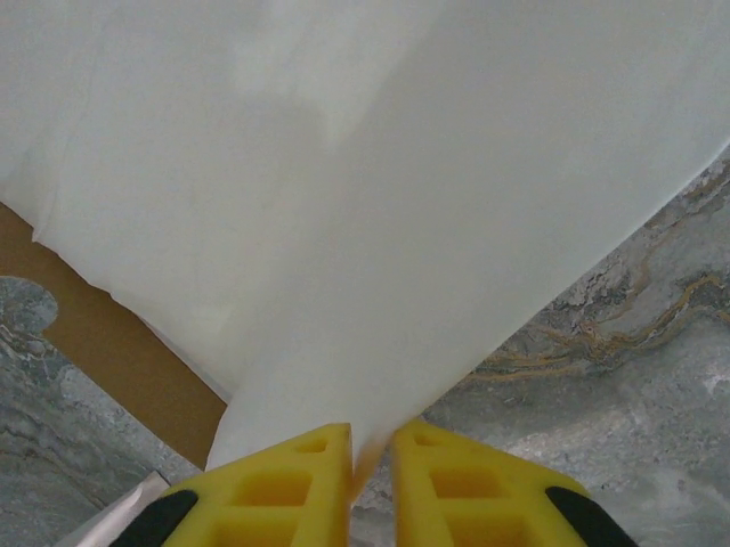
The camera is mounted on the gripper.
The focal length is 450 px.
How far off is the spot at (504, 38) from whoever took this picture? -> Approximately 12.9 centimeters
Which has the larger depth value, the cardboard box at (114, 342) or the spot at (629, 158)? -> The cardboard box at (114, 342)
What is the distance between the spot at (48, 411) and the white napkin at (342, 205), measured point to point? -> Approximately 23.4 centimeters
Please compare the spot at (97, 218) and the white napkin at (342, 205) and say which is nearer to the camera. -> The white napkin at (342, 205)
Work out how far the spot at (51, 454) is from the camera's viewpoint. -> Approximately 26.9 centimeters
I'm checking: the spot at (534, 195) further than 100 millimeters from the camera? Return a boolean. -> True
